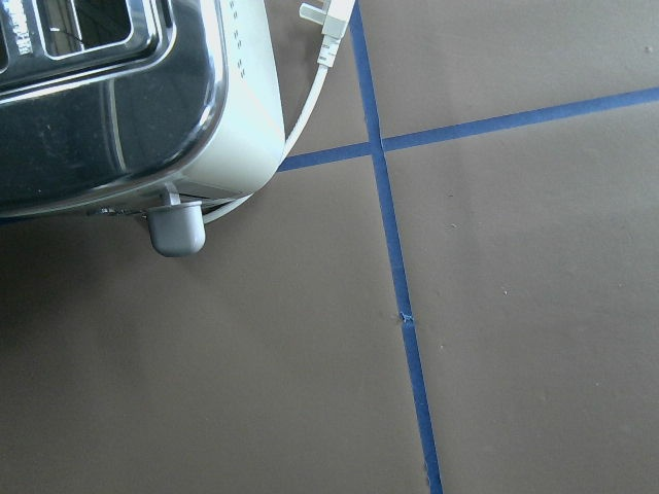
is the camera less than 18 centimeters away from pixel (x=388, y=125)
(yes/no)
No.
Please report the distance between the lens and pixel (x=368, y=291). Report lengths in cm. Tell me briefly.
36.4 centimeters from the camera.
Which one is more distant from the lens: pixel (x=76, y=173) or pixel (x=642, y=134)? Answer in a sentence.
Pixel (x=642, y=134) is farther.
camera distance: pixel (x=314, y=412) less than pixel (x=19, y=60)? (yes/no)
No.
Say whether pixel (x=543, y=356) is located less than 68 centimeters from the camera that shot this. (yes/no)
Yes.
